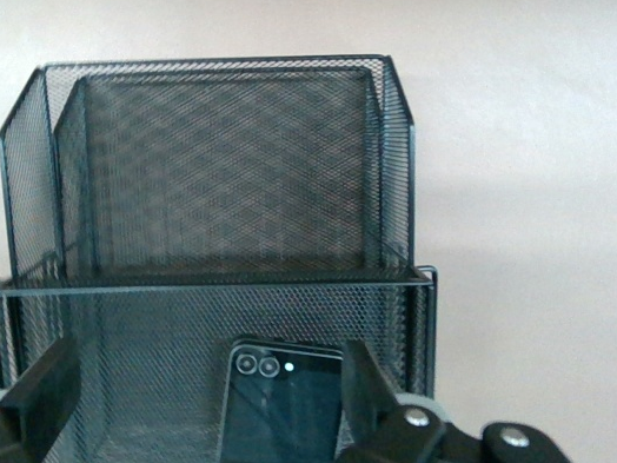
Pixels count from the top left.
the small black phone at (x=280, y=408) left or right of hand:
right
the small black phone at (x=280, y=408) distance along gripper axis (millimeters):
94
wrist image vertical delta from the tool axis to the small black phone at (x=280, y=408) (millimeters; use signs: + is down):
82
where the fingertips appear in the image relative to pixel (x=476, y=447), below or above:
above
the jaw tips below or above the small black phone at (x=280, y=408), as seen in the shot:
above
